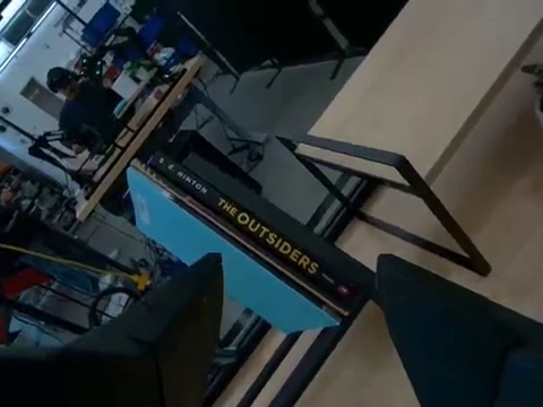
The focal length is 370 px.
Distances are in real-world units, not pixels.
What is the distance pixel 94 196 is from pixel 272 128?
4.109ft

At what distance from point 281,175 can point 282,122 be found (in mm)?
551

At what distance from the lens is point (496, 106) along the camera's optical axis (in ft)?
1.520

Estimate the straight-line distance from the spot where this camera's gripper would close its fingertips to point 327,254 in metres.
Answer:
0.199

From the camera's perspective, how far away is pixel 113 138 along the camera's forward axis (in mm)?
2202

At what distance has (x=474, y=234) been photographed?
0.388 meters

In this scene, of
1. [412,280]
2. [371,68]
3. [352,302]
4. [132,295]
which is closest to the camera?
[412,280]

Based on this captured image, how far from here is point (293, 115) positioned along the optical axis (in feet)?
8.183

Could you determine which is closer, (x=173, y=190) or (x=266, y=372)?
(x=173, y=190)

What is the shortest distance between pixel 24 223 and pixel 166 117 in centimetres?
101.7

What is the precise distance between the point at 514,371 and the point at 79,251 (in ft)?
8.416

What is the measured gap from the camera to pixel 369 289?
300mm

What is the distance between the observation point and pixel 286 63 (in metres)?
2.913

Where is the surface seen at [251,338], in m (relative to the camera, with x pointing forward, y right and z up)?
(0.510, -0.028, -0.189)

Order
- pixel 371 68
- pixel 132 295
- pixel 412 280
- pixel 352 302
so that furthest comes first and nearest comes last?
pixel 132 295, pixel 371 68, pixel 352 302, pixel 412 280

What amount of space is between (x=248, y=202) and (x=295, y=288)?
8.3cm

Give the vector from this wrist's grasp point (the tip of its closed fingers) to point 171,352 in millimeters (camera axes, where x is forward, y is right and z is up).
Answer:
(-46, -26, -6)

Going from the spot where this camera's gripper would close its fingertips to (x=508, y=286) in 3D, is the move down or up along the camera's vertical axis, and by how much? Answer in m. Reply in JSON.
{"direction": "down", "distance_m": 0.056}

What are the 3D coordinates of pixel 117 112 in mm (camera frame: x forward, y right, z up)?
(2211, -943, 556)

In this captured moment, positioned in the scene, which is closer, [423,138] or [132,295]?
[423,138]

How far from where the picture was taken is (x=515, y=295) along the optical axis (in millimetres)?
328

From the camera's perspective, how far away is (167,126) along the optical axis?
7.462 feet

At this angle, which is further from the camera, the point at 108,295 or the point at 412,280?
the point at 108,295

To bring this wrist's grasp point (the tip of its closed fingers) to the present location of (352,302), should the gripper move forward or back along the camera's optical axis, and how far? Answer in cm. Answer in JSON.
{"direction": "forward", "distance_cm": 19.3}

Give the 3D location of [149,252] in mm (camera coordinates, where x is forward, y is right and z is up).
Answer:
(2405, -807, -325)

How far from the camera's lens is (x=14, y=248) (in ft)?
6.179
